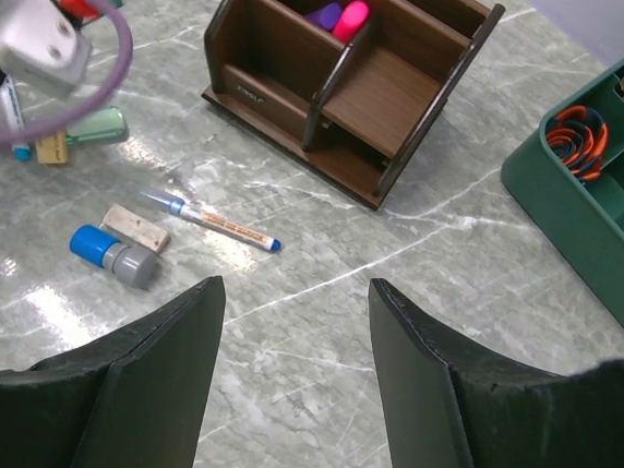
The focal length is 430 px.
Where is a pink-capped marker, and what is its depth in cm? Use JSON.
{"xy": [356, 14], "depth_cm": 31.9}
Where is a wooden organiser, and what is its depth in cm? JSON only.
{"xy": [350, 109], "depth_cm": 33.4}
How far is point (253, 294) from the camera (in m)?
0.374
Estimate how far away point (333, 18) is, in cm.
33.3
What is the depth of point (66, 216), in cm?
37.5
